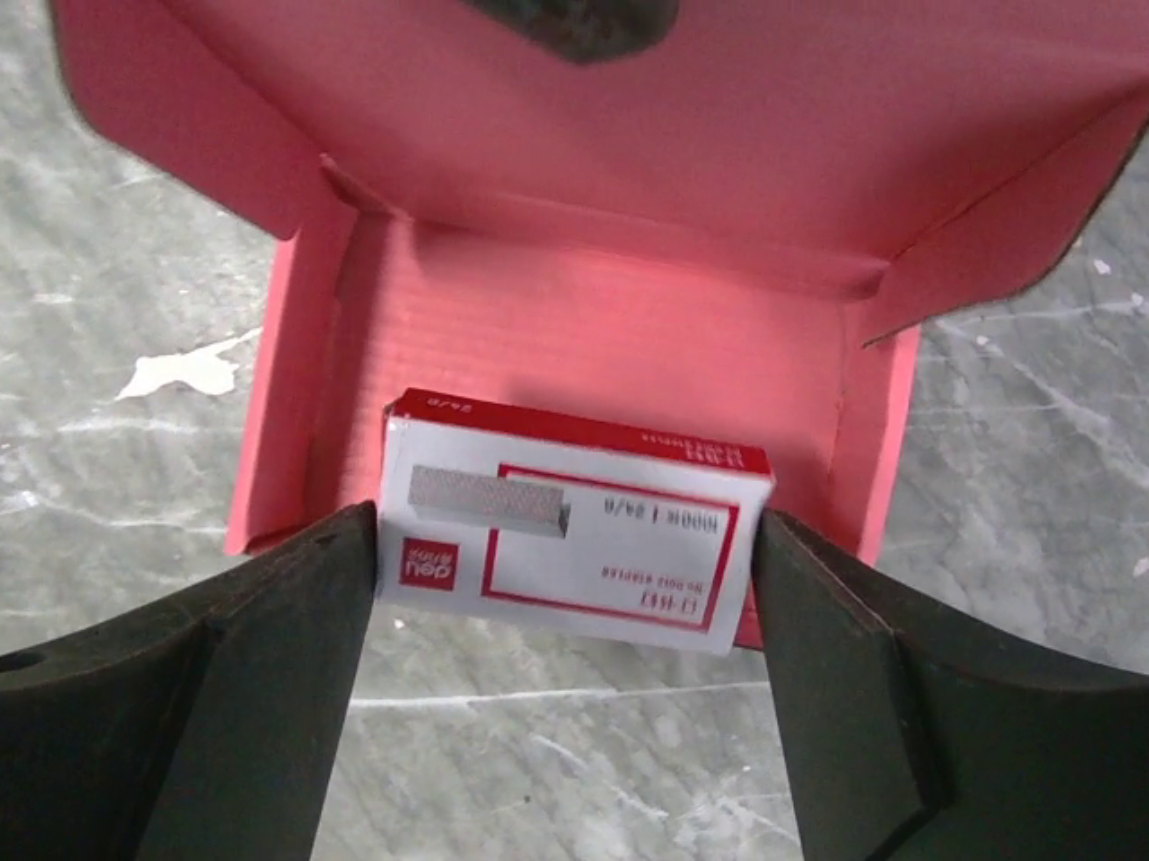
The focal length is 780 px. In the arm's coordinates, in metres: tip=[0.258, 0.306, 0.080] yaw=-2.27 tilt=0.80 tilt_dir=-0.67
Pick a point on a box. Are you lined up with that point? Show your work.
Box: at (570, 524)
Where the gripper would land, going straight down: (567, 524)
Offset right in the image ≈ 0.002 m
Offset up in the image ≈ 0.003 m
Image right, in the arm's axes = (cos(yaw), sin(yaw)) = (cos(-2.27), sin(-2.27)) = (-0.644, -0.765)
Image up, in the arm's axes = (-sin(yaw), cos(yaw)) = (0.765, -0.644)
Move = offset right × image right + offset up × image up = 0.002 × (-0.644, -0.765) + 0.003 × (0.765, -0.644) = (0.001, -0.003) m
New position = tip + move = (0.258, 0.306) + (0.001, -0.003) = (0.259, 0.303) m
Distance to move = √(0.001² + (-0.003)²) = 0.003 m
Lined up (within 0.02 m)? 0.003 < 0.02, so yes
